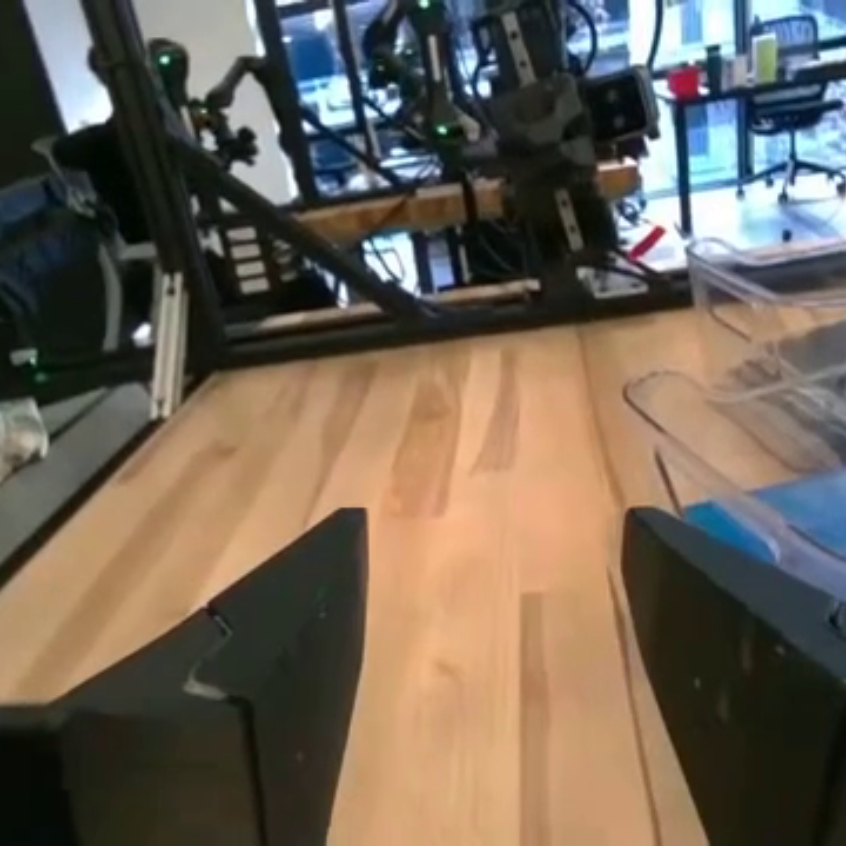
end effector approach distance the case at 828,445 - 32 cm.
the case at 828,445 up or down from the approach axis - Down.
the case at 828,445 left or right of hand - Right.
